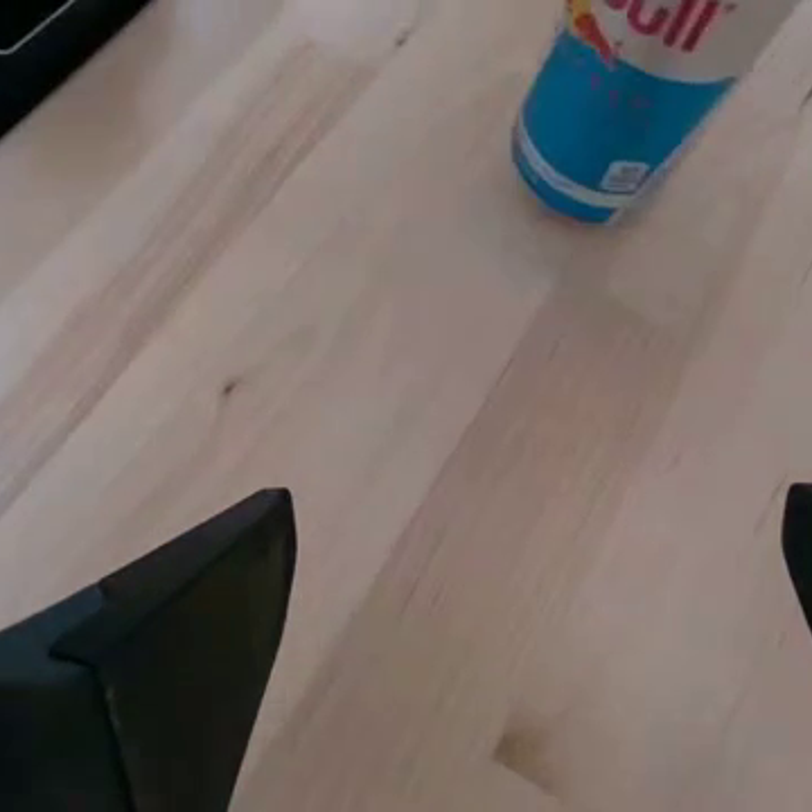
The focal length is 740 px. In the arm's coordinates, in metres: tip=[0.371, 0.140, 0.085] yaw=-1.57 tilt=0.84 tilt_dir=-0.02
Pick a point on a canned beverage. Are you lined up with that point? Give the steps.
Canned beverage: pixel (648, 59)
Spot straight below the gripper: (494, 630)
Error right in the picture ≈ 0.031 m
Error up in the picture ≈ 0.111 m
Picture right, in the arm's axes = (cos(yaw), sin(yaw)) = (cos(-1.57), sin(-1.57)) = (0.001, -1.000)
Picture up, in the arm's axes = (-sin(yaw), cos(yaw)) = (1.000, 0.001)
Move = error right · picture right + error up · picture up = 0.031 · (0.001, -1.000) + 0.111 · (1.000, 0.001) = (0.111, -0.031) m
Goal = tip + move = (0.371, 0.140) + (0.111, -0.031) = (0.482, 0.109) m
Length of the move = √(0.111² + (-0.031)²) = 0.115 m
Lined up (within 0.02 m)? 0.115 ≥ 0.02, so no
